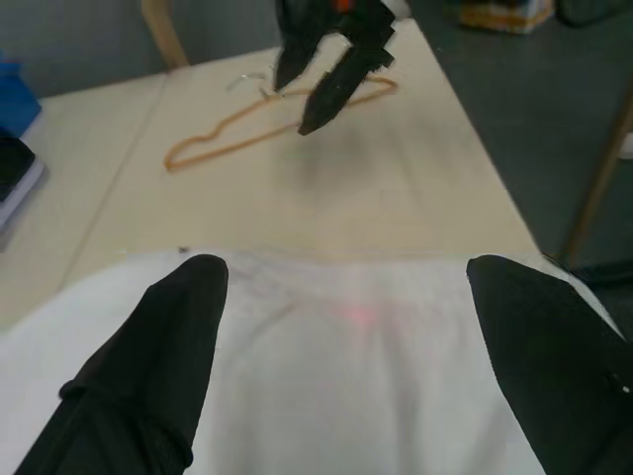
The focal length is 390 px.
Q1. Which is the more distant of the surface at [159, 346] and the surface at [98, 207]?
A1. surface at [98, 207]

Q2. Please identify which of the surface at [86, 212] and the surface at [405, 227] is nearest the camera.
A2. surface at [405, 227]

Q3. please estimate depth for the surface at [392, 16]
(in millimeters)
A3. 281

Q4. More than 380mm between the camera and the surface at [520, 229]?
A4. no

Q5. I want to know how far the surface at [372, 346] is from the camera. (in millimeters)
A5. 220

Q6. Report the point-to-point distance between the surface at [405, 227] and the surface at [372, 346]. (in millimeters)
A6. 110

Q7. Could you work out the distance between the surface at [520, 229] and the surface at [98, 207]? (in millimeters)
A7. 402

Q8. distance from the surface at [86, 212] to the surface at [392, 16]? (in millimeters)
A8. 353

